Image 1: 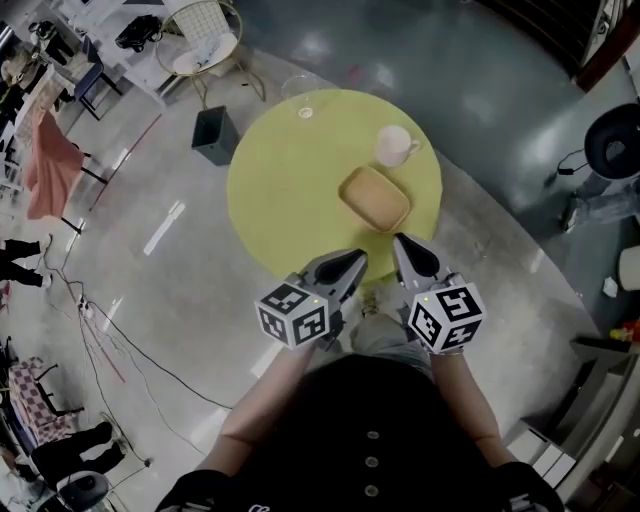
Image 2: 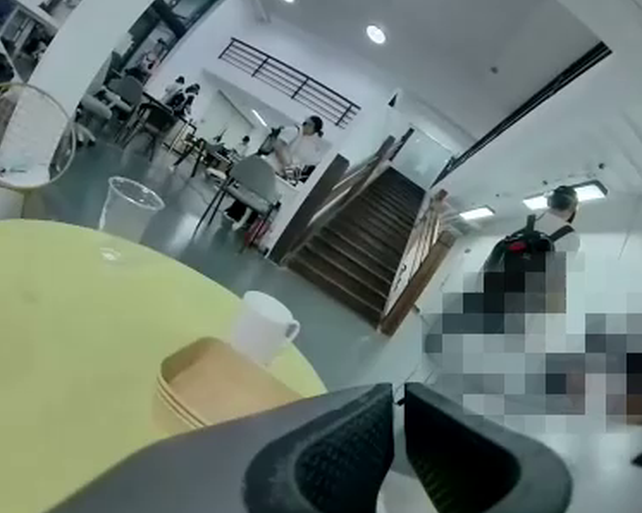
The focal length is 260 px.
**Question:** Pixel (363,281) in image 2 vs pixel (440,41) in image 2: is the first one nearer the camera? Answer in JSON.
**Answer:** {"value": true}

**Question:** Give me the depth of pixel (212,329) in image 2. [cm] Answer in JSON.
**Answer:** {"value_cm": 42}

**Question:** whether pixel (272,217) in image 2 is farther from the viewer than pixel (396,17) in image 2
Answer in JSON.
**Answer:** {"value": false}

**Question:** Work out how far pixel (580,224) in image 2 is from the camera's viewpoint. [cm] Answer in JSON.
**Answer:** {"value_cm": 197}

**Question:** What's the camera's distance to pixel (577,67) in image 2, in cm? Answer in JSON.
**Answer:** {"value_cm": 153}

